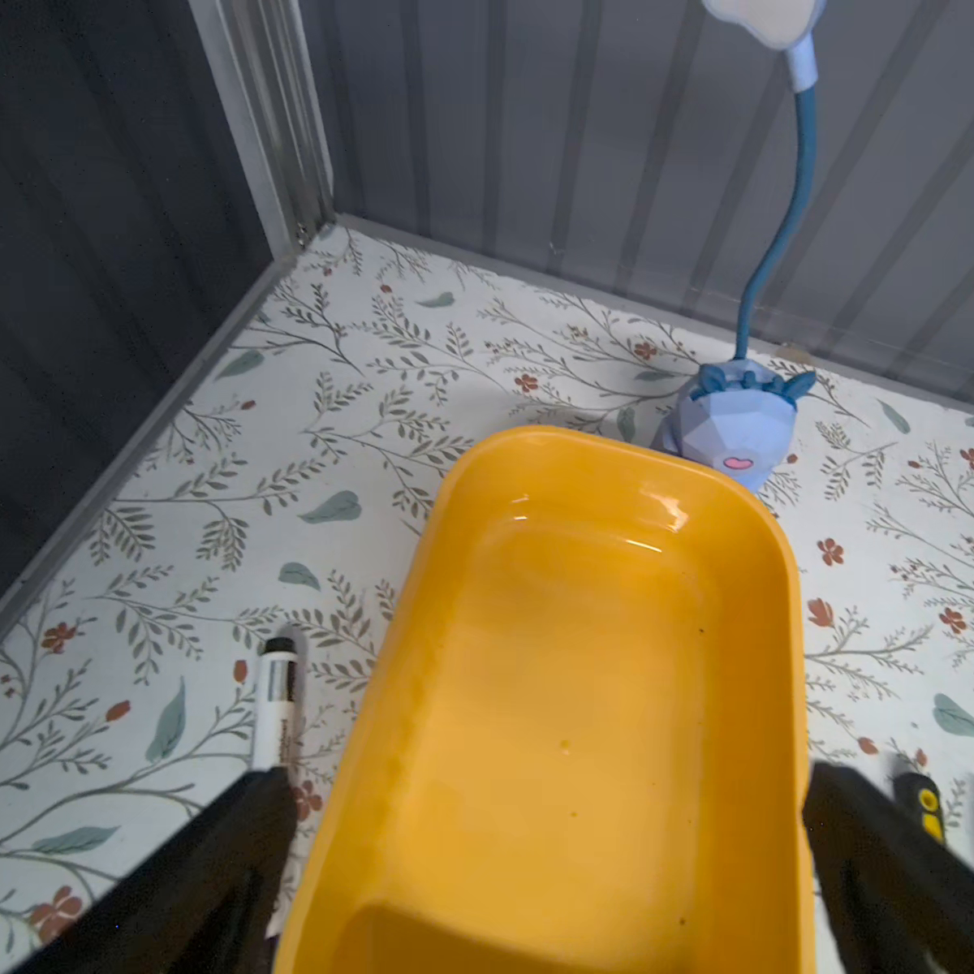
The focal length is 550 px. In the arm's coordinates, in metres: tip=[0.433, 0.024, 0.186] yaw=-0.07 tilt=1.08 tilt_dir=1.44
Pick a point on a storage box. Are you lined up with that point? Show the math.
Storage box: at (613, 474)
Going straight down, the gripper lands at: (495, 852)
Error right in the picture ~ 0.050 m
Error up in the picture ~ 0.150 m
Picture right, in the arm's axes = (cos(yaw), sin(yaw)) = (cos(-0.07), sin(-0.07)) = (0.998, -0.070)
Picture up, in the arm's axes = (-sin(yaw), cos(yaw)) = (0.070, 0.998)
Move = error right * picture right + error up * picture up = 0.050 * (0.998, -0.070) + 0.150 * (0.070, 0.998) = (0.060, 0.146) m
New position = tip + move = (0.433, 0.024) + (0.060, 0.146) = (0.493, 0.170) m
Length of the move = sqrt(0.060**2 + 0.146**2) = 0.158 m
Lined up (within 0.02 m)? 0.158 >= 0.02, so no
